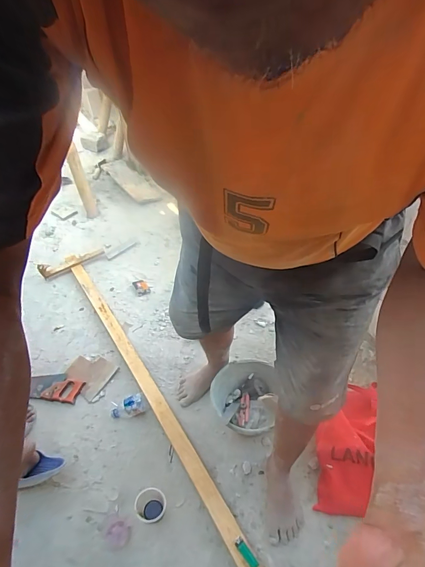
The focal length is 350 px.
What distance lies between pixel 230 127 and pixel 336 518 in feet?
3.730

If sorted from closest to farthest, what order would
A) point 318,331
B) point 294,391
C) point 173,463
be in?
point 318,331
point 294,391
point 173,463

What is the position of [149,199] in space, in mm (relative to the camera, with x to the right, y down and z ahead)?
(-413, -535, 2314)

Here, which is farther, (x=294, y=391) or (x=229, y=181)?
(x=294, y=391)

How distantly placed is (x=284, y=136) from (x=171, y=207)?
6.973 feet

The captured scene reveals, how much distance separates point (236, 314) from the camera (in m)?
0.838

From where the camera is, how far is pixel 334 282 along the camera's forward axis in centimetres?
56.4

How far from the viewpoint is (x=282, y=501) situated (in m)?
0.996

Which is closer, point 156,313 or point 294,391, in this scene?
point 294,391

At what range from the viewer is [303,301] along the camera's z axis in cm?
59.6

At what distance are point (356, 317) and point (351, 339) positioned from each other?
0.047 m

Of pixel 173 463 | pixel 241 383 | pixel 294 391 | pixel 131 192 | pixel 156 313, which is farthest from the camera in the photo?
pixel 131 192

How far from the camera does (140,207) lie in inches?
88.87

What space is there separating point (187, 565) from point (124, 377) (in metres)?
0.645

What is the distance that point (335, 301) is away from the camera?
58.4 cm

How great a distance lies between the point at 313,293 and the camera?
575 mm

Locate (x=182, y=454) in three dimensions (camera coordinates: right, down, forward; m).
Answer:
(-0.098, 0.559, 1.089)

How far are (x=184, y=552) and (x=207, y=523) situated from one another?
0.098m

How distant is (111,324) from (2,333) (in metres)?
1.313

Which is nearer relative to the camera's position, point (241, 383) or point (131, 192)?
point (241, 383)

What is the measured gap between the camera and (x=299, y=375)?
0.705 meters

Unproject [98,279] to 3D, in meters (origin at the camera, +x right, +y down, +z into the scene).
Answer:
(-0.579, -0.016, 1.742)

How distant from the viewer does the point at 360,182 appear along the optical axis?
0.794ft
